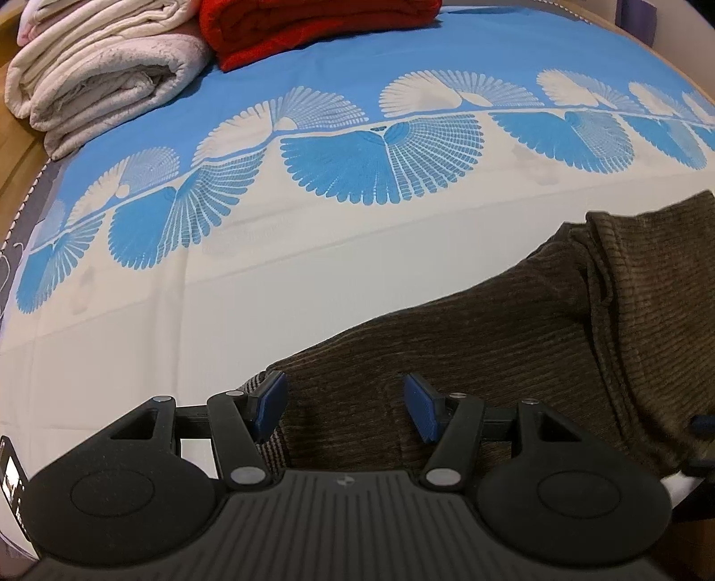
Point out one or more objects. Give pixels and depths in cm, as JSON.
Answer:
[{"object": "brown corduroy pants", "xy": [513, 322], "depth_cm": 20.4}, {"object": "blue-and-white bedsheet", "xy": [267, 277], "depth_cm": 31.4}, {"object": "red blanket", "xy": [312, 27], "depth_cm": 57.1}]

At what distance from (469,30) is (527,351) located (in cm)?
81.0

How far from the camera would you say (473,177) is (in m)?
0.336

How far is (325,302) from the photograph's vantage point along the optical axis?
0.959ft

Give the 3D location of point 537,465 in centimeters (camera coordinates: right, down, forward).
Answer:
(4.1, 3.6, 5.7)

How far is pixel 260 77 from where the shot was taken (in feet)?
1.819

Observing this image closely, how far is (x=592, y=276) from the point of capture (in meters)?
0.205

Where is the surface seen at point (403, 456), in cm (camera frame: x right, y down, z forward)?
(3.1, 9.0, 17.3)

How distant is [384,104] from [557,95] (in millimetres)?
314

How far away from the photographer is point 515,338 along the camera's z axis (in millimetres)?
202

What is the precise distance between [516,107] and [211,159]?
46.4cm

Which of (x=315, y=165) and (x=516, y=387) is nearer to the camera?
(x=516, y=387)

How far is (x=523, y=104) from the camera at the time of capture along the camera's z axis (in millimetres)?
400

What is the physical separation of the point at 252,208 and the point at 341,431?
27.8cm

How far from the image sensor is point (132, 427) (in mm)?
73

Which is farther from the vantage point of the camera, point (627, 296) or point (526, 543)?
point (627, 296)

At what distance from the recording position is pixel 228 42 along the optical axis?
0.553 meters

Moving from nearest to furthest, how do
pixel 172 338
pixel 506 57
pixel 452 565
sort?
1. pixel 452 565
2. pixel 172 338
3. pixel 506 57
